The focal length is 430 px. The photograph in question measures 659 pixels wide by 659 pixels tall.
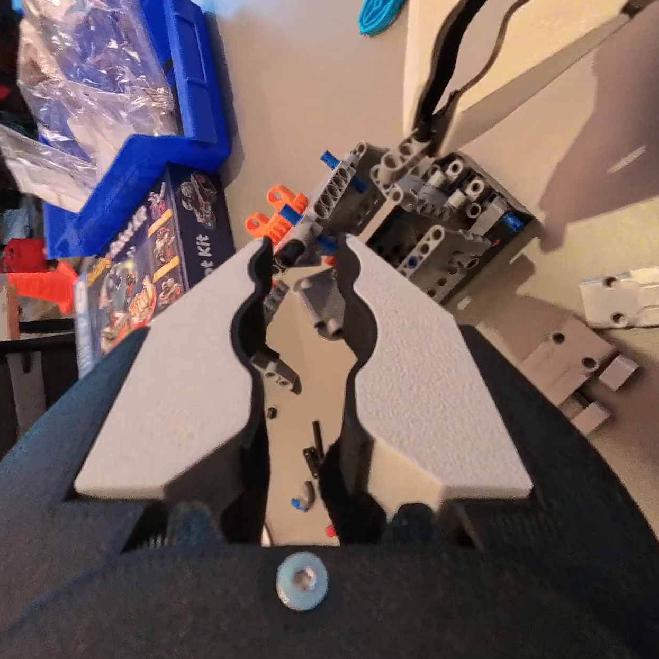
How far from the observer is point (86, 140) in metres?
0.450

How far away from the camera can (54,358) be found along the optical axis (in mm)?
1305

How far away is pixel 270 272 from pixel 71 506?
8.2 centimetres

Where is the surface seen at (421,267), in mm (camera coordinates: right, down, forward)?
(39, -29, 183)

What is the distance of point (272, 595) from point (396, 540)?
0.057ft

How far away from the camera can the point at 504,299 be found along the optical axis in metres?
0.235

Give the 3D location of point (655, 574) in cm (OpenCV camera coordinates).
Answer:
(4.0, 3.0, 6.0)

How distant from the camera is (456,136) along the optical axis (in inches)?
5.48

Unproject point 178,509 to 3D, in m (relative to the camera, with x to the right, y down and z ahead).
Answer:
(-0.022, 0.024, 0.062)

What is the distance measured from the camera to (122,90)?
413mm

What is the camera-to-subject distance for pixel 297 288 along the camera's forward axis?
21.7cm

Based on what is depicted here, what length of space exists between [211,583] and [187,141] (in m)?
0.375

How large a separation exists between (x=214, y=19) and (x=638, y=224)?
437mm

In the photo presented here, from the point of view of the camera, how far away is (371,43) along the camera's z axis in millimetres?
279

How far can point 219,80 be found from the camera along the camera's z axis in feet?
1.343

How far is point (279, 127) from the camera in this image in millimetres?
350

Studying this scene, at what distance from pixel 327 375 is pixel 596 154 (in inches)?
8.47
